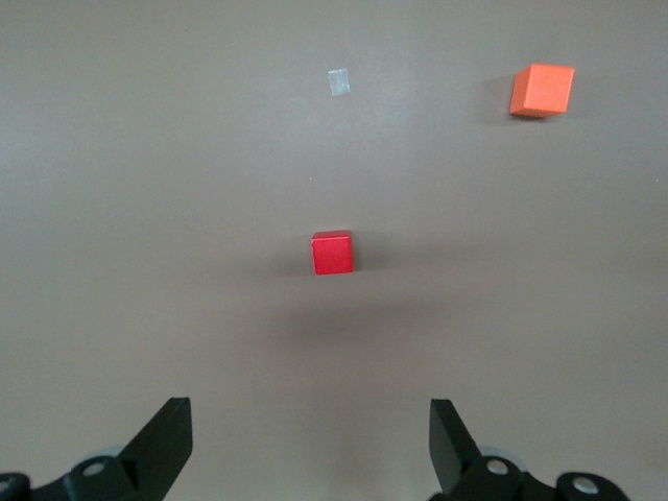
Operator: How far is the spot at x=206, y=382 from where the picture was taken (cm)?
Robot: around 61.3 cm
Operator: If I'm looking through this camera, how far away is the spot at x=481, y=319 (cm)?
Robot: around 57.2 cm
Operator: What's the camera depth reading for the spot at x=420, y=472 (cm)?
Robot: around 63.0 cm
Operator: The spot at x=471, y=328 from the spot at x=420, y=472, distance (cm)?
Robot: around 25.0 cm
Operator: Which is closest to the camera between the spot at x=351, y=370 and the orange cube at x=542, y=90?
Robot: the orange cube at x=542, y=90
